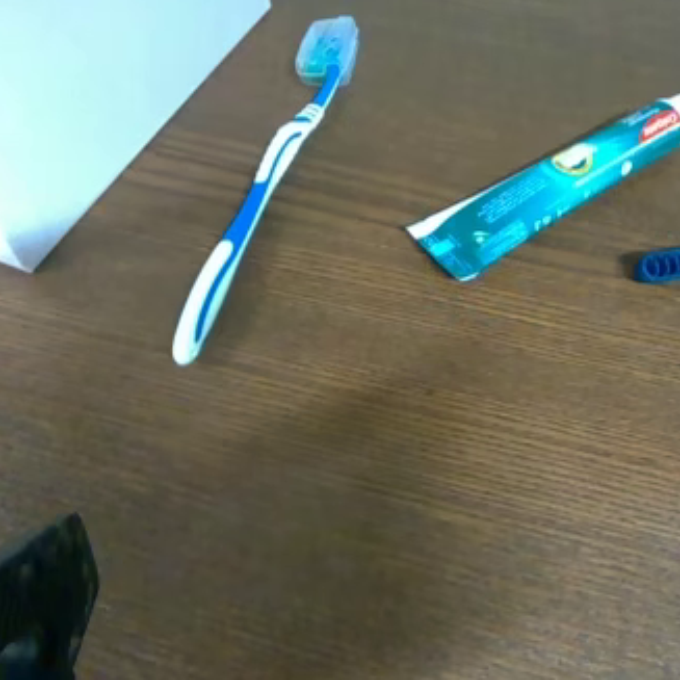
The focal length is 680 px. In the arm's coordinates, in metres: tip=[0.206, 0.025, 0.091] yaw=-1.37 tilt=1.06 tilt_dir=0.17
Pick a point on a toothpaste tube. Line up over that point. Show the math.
Toothpaste tube: at (558, 179)
Going straight down, the gripper lands at: (396, 664)
Error right in the image ≈ 0.058 m
Error up in the image ≈ 0.167 m
Image right, in the arm's axes = (cos(yaw), sin(yaw)) = (cos(-1.37), sin(-1.37)) = (0.199, -0.980)
Image up, in the arm's axes = (-sin(yaw), cos(yaw)) = (0.980, 0.199)
Move = error right × image right + error up × image up = 0.058 × (0.199, -0.980) + 0.167 × (0.980, 0.199) = (0.175, -0.024) m
Goal = tip + move = (0.206, 0.025) + (0.175, -0.024) = (0.381, 0.001) m
Distance to move = √(0.175² + (-0.024)²) = 0.177 m
Lined up to begin with (within 0.02 m)? 0.177 ≥ 0.02, so no
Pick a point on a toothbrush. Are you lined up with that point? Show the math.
Toothbrush: at (256, 192)
Going straight down, the gripper lands at: (396, 664)
Error right in the image ≈ -0.057 m
Error up in the image ≈ 0.160 m
Image right, in the arm's axes = (cos(yaw), sin(yaw)) = (cos(-1.37), sin(-1.37)) = (0.199, -0.980)
Image up, in the arm's axes = (-sin(yaw), cos(yaw)) = (0.980, 0.199)
Move = error right × image right + error up × image up = -0.057 × (0.199, -0.980) + 0.160 × (0.980, 0.199) = (0.145, 0.088) m
Goal = tip + move = (0.206, 0.025) + (0.145, 0.088) = (0.351, 0.113) m
Distance to move = √(0.145² + 0.088²) = 0.170 m
Lined up (within 0.02 m)? 0.170 ≥ 0.02, so no
